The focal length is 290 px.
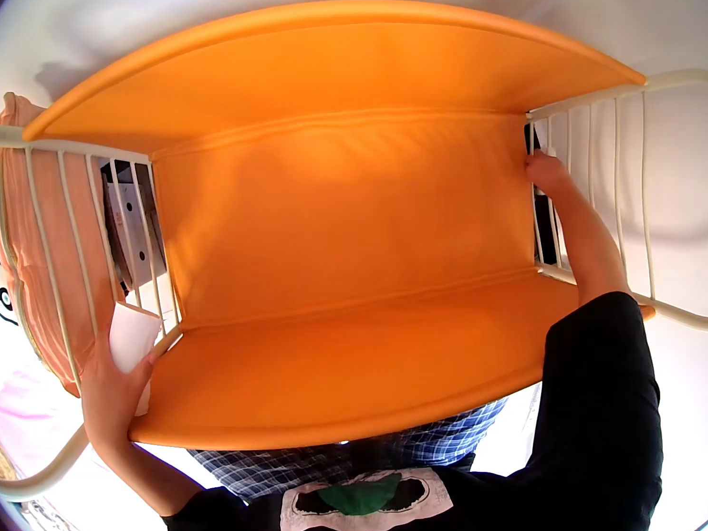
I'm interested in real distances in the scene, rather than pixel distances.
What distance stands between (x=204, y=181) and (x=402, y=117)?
360mm

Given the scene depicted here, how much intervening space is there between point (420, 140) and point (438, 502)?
0.521m

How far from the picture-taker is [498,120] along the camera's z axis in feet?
1.537

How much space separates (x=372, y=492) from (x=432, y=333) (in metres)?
0.194

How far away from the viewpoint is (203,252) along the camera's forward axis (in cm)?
47.4

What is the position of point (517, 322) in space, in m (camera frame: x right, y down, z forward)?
(0.195, 0.071, 0.307)

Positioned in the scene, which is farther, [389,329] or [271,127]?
[271,127]

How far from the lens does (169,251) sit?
0.467 m

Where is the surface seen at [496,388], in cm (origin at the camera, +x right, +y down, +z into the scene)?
(13.4, 11.9, 23.8)

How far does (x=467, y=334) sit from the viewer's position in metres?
0.310

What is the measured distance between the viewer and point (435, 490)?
20.0cm

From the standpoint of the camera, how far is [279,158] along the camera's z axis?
45.6cm

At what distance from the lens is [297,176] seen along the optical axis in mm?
474

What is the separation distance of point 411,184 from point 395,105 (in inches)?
5.74

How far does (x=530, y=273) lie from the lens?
0.535 m

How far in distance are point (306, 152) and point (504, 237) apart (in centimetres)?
40.4

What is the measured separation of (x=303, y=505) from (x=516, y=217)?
1.915ft

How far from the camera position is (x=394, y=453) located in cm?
39.4

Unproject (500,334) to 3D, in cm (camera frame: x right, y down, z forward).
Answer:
(16.5, 7.9, 29.5)
